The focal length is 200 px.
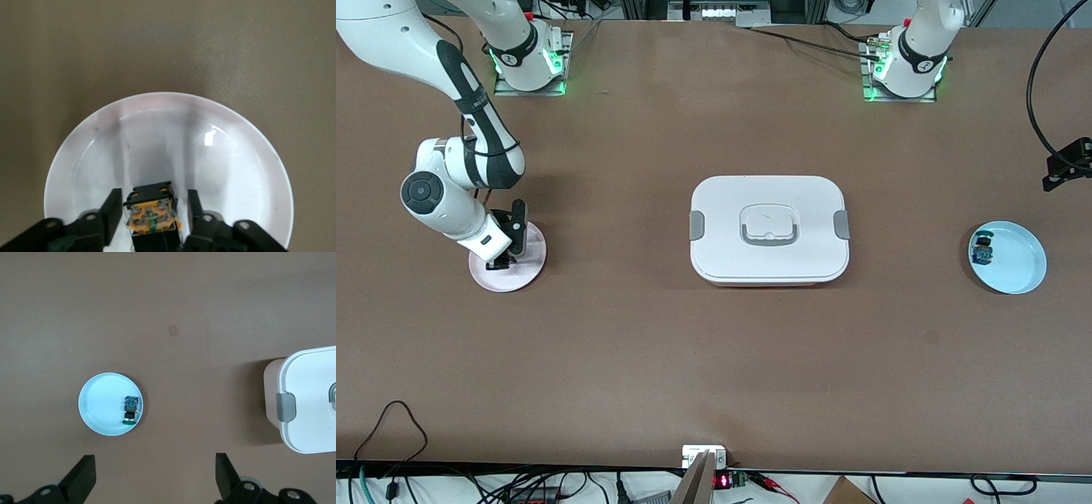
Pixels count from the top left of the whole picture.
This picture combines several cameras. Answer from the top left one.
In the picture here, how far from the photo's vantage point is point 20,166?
0.168 meters

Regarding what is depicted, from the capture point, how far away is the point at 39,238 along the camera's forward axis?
9.5 centimetres

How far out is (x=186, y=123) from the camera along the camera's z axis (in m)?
0.152

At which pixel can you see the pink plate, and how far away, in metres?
(237, 173), 0.156 metres

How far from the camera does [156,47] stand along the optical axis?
0.492ft

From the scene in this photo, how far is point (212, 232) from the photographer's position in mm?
102

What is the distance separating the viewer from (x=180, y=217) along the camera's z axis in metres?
0.166

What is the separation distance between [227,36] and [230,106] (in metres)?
0.051

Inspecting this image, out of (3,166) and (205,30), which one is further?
(3,166)

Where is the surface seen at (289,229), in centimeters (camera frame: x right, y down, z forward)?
(8.7, 7.4, 14.6)

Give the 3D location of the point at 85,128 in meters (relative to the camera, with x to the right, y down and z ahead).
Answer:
(-0.062, 0.002, 0.149)

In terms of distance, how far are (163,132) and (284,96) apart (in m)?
0.095

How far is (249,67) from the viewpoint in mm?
150

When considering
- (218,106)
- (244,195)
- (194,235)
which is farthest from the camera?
(244,195)

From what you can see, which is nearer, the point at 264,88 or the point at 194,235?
the point at 194,235

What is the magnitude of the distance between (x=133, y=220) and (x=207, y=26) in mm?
148

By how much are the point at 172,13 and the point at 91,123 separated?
0.099 meters

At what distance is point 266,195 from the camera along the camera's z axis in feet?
0.506
